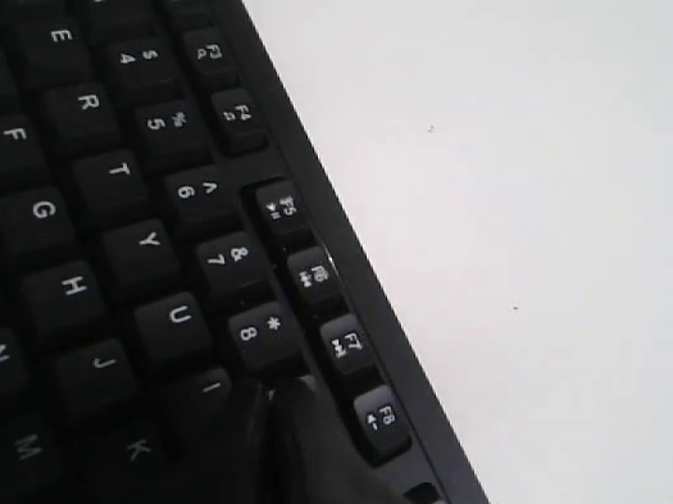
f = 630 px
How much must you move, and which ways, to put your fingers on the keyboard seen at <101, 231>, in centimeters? Left by 3.7 centimeters, up by 3.4 centimeters, forward by 3.9 centimeters
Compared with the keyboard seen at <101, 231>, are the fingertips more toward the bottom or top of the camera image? Bottom
